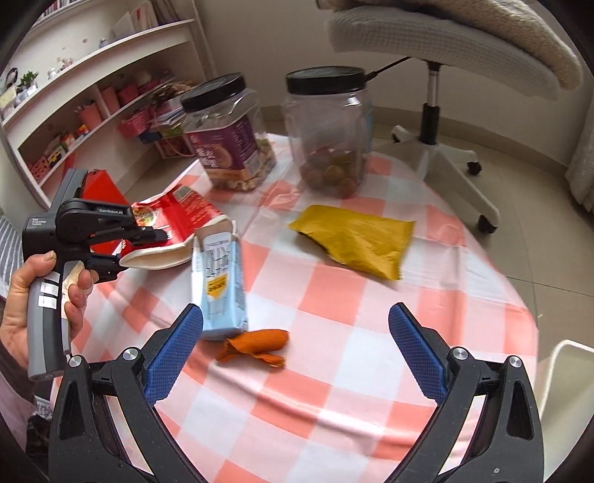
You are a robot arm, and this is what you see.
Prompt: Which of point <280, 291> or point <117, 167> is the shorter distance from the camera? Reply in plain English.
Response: In this photo, of point <280, 291> and point <117, 167>, the one closer to the camera is point <280, 291>.

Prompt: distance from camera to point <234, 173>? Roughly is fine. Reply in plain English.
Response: From the lens, point <234, 173> is about 12 in away.

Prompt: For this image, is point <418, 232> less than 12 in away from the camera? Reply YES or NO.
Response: YES

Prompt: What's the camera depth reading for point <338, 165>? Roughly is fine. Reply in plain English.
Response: From the look of it, point <338, 165> is 11 in from the camera.

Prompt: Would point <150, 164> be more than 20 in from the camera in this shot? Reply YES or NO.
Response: YES

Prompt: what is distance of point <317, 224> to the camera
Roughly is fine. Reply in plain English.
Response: The camera depth at point <317, 224> is 10 in.

